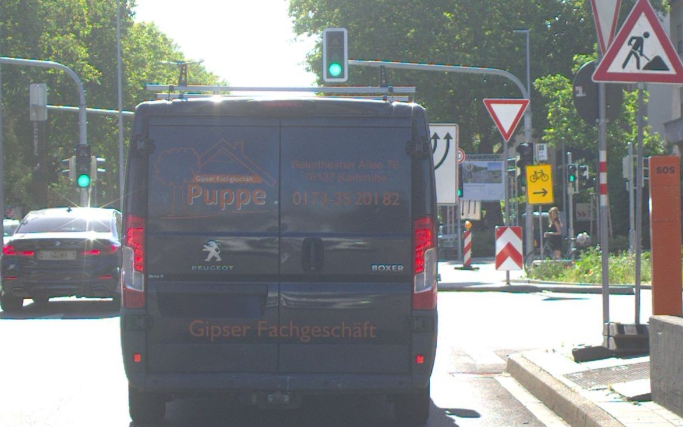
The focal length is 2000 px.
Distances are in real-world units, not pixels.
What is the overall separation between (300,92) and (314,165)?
24.0 inches

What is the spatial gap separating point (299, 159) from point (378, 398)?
5.04 feet

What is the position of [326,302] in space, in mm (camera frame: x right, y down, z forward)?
(-94, 546, 12300)

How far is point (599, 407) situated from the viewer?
43.6ft

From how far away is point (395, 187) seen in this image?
1232 cm

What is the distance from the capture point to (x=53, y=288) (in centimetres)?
2678

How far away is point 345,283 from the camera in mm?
12342

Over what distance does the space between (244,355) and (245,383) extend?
0.16 meters

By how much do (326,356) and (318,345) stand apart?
0.11m

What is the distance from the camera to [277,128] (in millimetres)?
12278

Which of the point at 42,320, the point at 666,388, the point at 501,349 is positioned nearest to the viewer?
the point at 666,388

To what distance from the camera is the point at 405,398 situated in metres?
12.3

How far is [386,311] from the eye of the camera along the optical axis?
1229cm

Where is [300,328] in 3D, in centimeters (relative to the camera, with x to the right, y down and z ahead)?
(-26, 71, 1234)

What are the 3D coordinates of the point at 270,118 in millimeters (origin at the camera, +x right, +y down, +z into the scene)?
(-436, -580, 12285)

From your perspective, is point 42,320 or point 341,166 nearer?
point 341,166

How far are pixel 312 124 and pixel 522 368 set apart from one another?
6389 millimetres

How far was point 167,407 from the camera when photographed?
12950mm

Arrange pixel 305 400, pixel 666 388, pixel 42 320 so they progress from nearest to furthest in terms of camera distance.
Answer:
pixel 305 400, pixel 666 388, pixel 42 320

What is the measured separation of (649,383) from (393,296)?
2915mm

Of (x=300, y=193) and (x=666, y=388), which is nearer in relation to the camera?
(x=300, y=193)

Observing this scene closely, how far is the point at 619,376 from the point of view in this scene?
600 inches

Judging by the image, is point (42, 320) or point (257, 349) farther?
point (42, 320)
